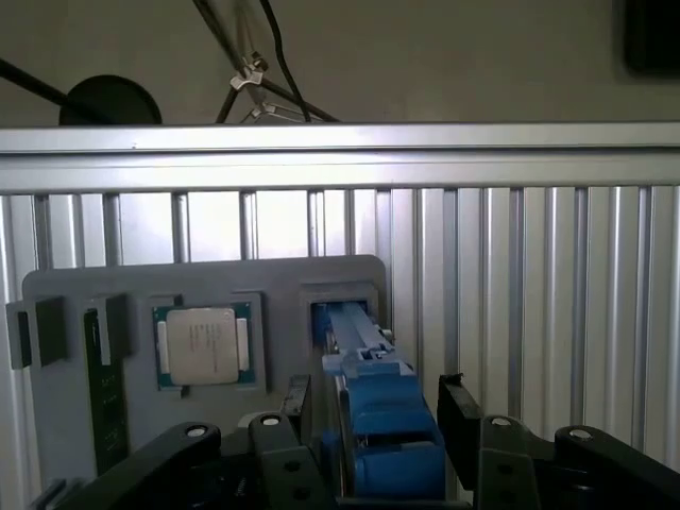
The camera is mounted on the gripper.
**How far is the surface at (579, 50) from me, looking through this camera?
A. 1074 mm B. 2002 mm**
A

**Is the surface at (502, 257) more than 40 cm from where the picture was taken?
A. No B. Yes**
A

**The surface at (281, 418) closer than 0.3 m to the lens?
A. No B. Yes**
B

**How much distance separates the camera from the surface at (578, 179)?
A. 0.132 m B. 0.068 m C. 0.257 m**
C

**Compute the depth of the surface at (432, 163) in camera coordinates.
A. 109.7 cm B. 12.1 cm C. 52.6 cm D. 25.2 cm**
D

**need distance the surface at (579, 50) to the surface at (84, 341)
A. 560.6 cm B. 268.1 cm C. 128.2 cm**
C

